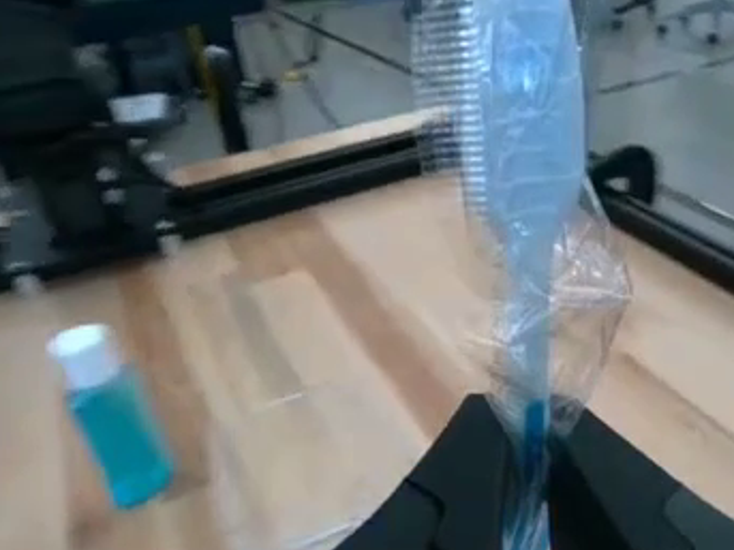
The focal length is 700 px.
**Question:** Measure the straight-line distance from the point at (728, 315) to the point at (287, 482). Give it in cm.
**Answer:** approximately 28.6 centimetres

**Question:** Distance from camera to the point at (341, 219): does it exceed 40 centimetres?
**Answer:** yep

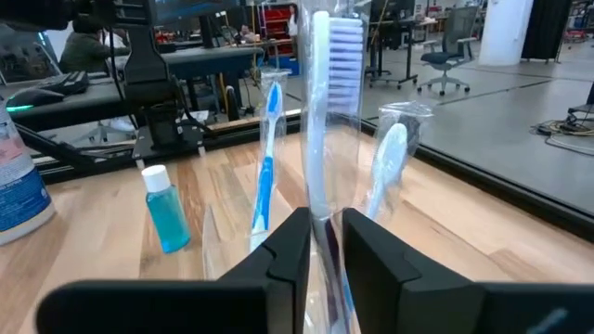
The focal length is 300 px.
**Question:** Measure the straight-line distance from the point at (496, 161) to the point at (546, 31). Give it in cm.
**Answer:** approximately 469.3 centimetres

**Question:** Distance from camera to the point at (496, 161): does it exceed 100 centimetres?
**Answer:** yep

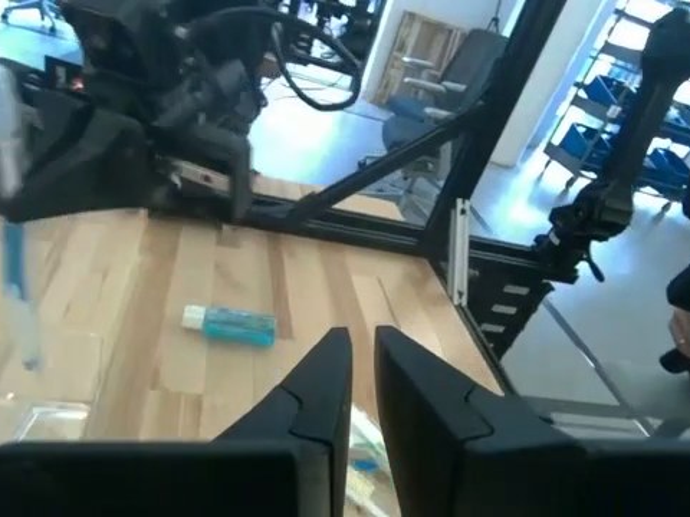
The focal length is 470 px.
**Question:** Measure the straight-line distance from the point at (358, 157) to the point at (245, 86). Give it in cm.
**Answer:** approximately 305.3 centimetres

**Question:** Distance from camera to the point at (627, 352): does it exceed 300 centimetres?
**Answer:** nope

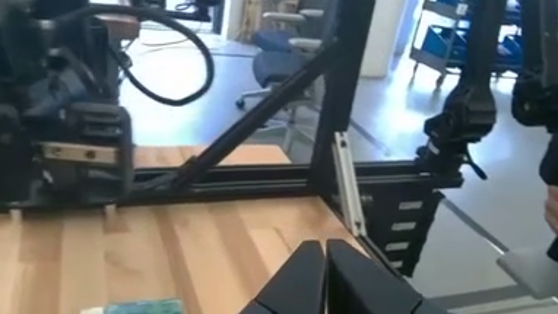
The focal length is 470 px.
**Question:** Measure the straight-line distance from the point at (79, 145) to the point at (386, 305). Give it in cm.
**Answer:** approximately 24.6 centimetres

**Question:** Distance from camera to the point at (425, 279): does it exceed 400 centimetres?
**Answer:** nope

